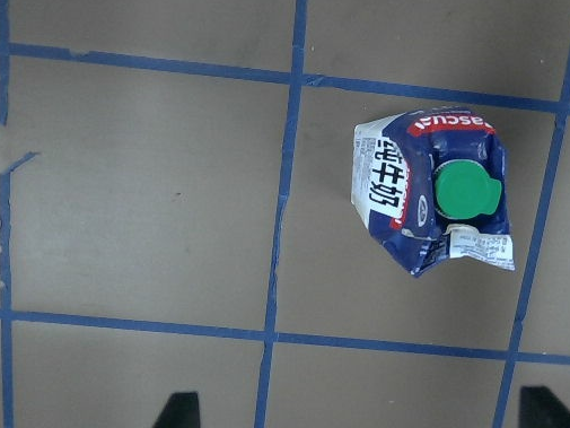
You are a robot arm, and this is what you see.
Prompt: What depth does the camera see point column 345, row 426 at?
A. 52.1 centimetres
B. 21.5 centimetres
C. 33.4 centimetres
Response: A

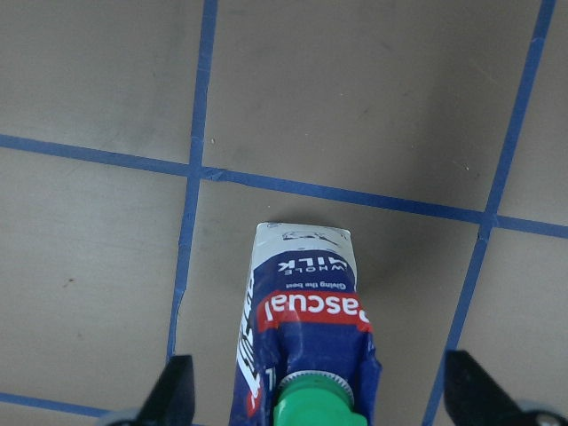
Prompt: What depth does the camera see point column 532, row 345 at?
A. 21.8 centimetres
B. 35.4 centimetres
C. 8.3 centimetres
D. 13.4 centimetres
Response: B

